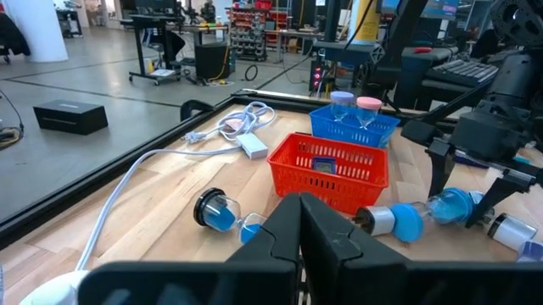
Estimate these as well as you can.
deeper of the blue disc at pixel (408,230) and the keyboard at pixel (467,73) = The keyboard.
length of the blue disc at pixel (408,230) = 44 millimeters.
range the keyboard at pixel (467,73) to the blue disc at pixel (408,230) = 820 millimeters.
